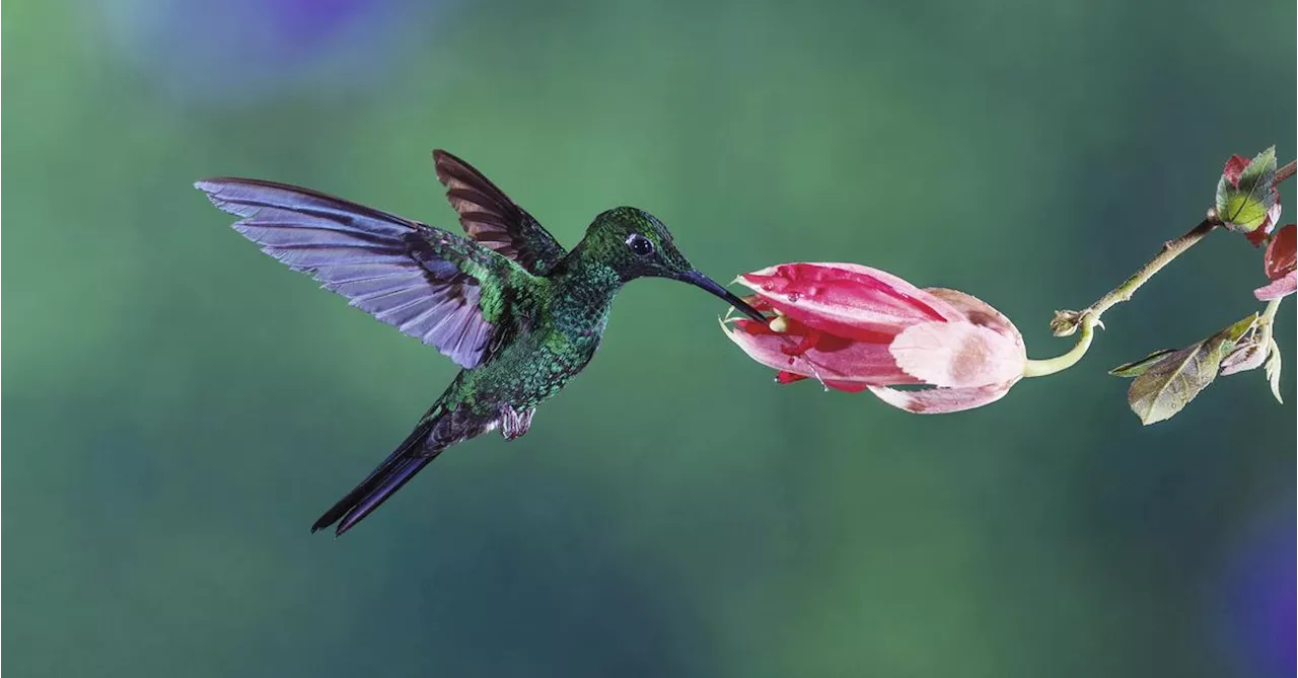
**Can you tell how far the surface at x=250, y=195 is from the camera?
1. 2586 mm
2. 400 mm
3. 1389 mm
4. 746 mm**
2.

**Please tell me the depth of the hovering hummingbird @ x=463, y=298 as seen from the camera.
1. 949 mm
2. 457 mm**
2.

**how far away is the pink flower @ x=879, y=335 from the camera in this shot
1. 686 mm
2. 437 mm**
2.

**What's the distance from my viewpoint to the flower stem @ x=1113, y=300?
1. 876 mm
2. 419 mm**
2.

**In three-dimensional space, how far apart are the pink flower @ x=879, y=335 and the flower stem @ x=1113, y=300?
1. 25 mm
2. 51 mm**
2.

